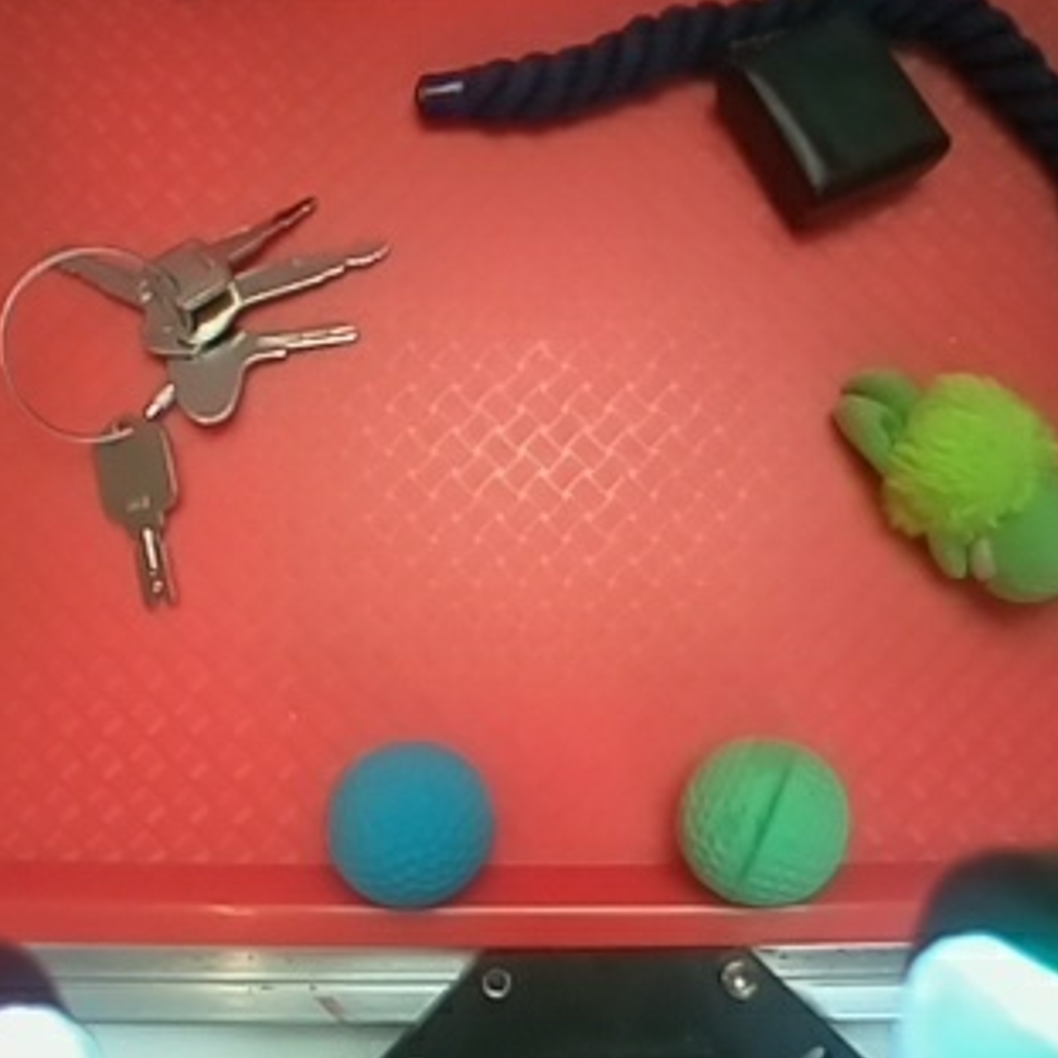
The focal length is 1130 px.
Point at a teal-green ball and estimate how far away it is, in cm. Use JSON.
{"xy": [767, 824], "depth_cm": 25.6}
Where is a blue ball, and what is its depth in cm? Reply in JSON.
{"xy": [409, 824], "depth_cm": 26.2}
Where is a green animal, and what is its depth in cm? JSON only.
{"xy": [984, 481], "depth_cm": 27.0}
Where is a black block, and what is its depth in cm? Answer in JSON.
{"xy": [828, 120], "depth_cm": 28.5}
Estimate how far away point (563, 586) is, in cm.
29.7
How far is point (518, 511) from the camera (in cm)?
29.9
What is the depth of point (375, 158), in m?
0.31
